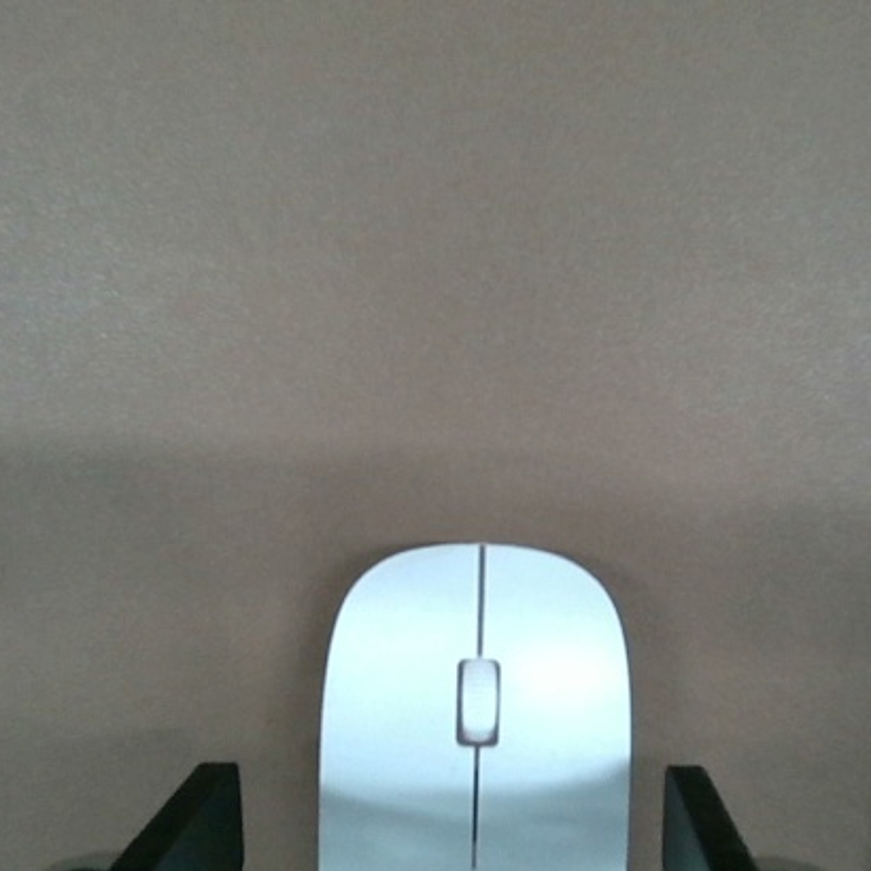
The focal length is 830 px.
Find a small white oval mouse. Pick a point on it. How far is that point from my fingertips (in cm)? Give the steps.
Where the fingertips would meet: at (452, 830), depth ≈ 16.4 cm
Small white oval mouse: at (476, 699), depth ≈ 14.4 cm
Forward = object depth - fingertip depth = 14.4 - 16.4 = -2.0 cm
Right of the fingertips ≈ 0.6 cm
Down from the fingertips ≈ -3.1 cm
Straight-line distance = sqrt(forward^2 + right^2 + down^2) = sqrt((-2.0)^2 + 0.6^2 + (-3.1)^2) = 3.7 cm
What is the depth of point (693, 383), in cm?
16.1
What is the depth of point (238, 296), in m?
0.16
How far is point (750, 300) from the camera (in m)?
0.16
